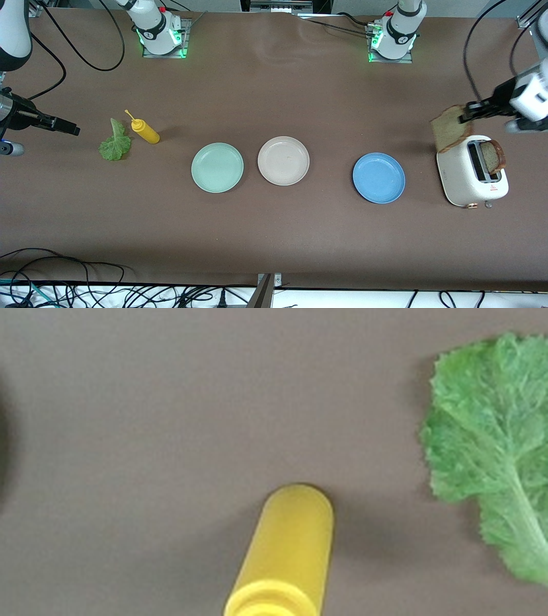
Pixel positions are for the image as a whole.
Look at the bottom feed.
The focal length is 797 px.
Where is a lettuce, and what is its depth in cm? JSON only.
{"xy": [516, 436], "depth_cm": 49.5}
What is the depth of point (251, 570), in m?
0.417
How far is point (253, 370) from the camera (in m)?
0.504
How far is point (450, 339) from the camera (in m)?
0.500
